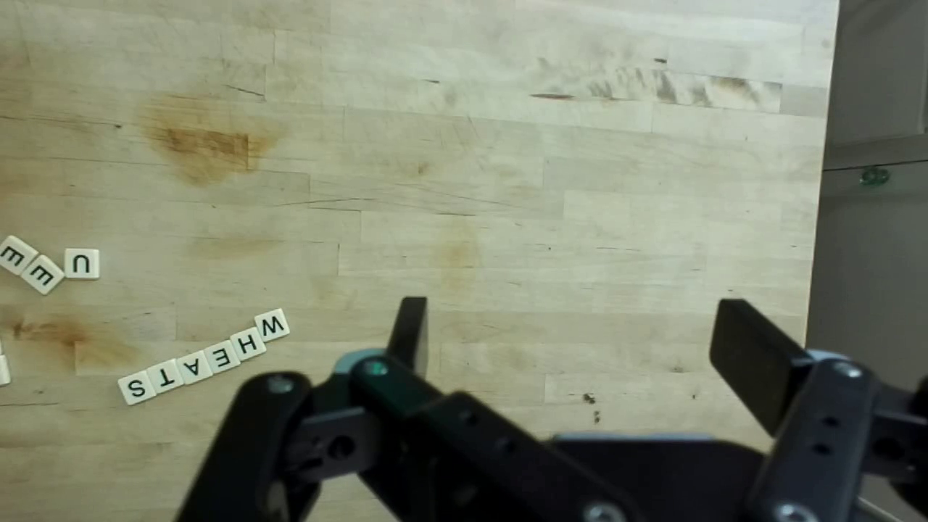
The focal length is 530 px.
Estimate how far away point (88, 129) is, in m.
0.337
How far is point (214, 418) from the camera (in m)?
0.365
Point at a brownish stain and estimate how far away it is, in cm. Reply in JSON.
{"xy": [204, 138], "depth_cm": 35.0}
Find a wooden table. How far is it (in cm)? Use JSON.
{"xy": [436, 117], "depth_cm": 37.8}
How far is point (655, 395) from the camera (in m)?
0.427
